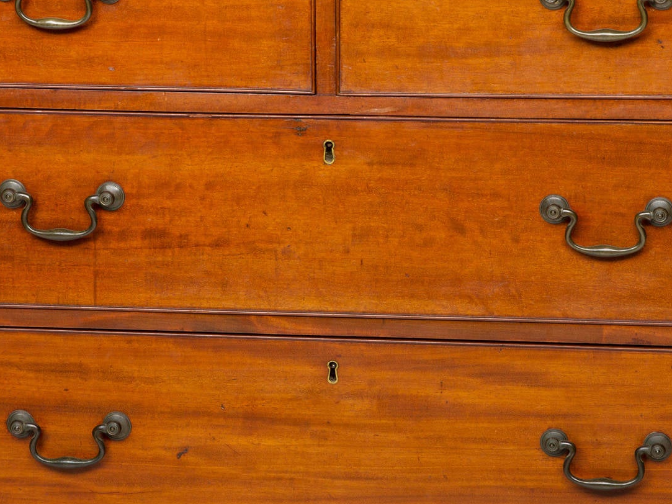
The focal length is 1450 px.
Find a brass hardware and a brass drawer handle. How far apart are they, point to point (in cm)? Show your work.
Brass hardware: at (566, 214), depth ≈ 127.0 cm
Brass drawer handle: at (568, 0), depth ≈ 123.0 cm
Difference across the image ≈ 18.1 cm
Depth difference = 127.0 − 123.0 = 4.0 cm
Distance = √(difference across the image² + depth difference²) = √(18.1² + 4.0²) = 18.5 cm
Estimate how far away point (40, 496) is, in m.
1.365
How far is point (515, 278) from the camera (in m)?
1.295
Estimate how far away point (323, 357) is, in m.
1.324
